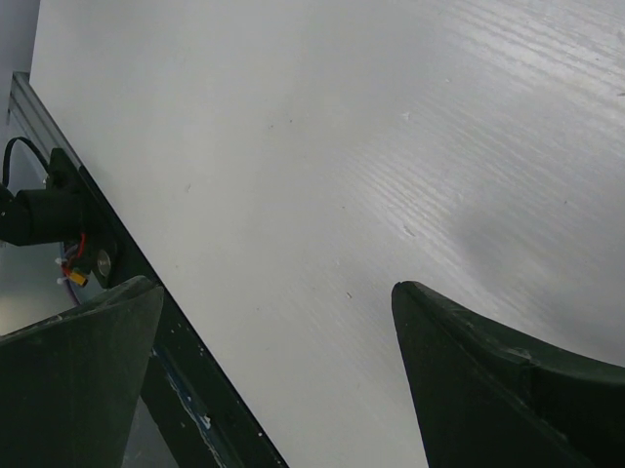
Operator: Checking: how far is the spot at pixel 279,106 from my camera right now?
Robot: ~0.283 meters
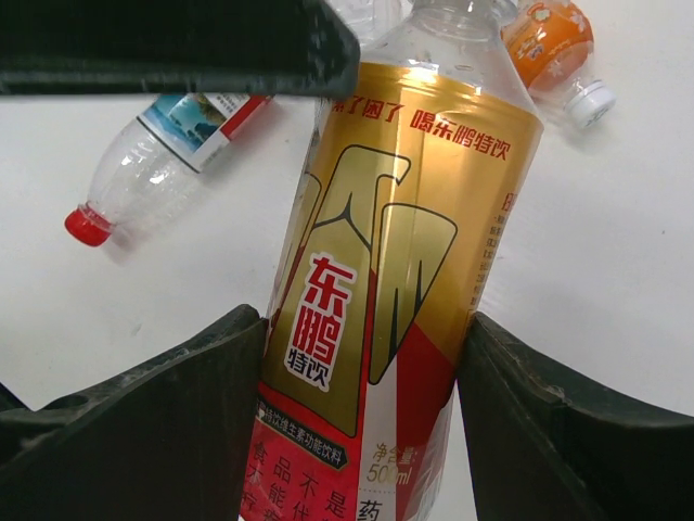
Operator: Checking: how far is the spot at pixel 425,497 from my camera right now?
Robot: ~0.128 meters
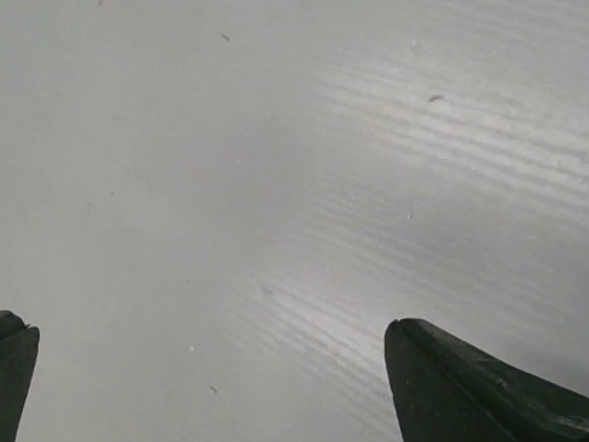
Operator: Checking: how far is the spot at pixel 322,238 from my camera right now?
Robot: ~0.271 meters
